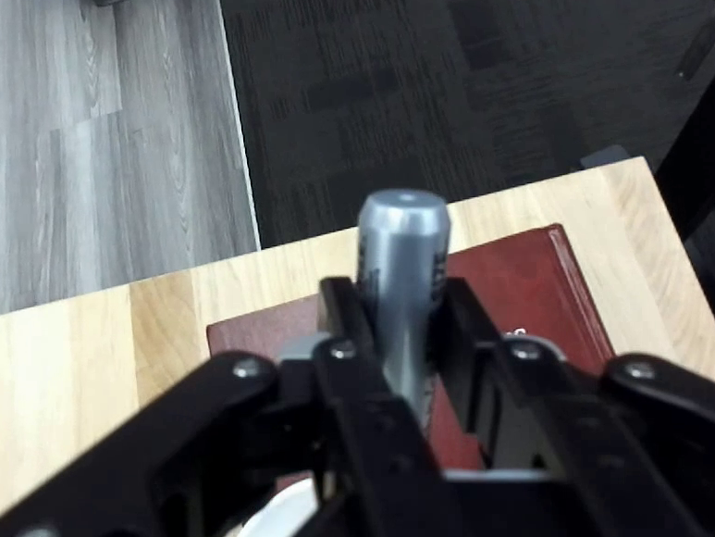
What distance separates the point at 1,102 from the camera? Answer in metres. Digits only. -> 1.61
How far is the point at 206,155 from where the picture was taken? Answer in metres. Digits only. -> 1.48
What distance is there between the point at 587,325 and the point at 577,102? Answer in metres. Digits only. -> 1.15
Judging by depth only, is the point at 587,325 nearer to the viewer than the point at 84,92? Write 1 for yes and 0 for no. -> 1
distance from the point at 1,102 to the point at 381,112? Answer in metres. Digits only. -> 0.96
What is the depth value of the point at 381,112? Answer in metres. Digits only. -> 1.45
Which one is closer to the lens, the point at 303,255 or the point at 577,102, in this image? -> point at 303,255
